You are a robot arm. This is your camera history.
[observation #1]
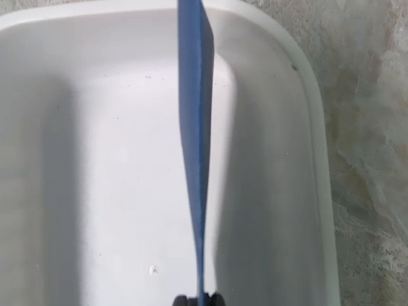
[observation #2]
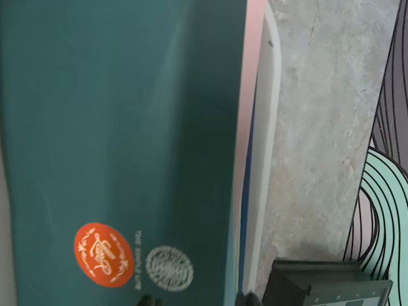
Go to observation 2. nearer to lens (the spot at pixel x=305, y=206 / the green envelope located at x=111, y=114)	the green envelope located at x=111, y=114
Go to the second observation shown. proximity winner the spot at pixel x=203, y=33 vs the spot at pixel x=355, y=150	the spot at pixel x=203, y=33
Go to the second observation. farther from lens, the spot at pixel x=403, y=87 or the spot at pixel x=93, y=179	the spot at pixel x=403, y=87
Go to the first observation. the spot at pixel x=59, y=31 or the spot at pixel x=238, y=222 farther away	the spot at pixel x=238, y=222
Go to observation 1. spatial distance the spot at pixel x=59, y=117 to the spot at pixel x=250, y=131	0.11 m
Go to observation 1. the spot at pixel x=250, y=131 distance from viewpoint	0.18 m
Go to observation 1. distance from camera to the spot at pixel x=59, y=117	0.19 m
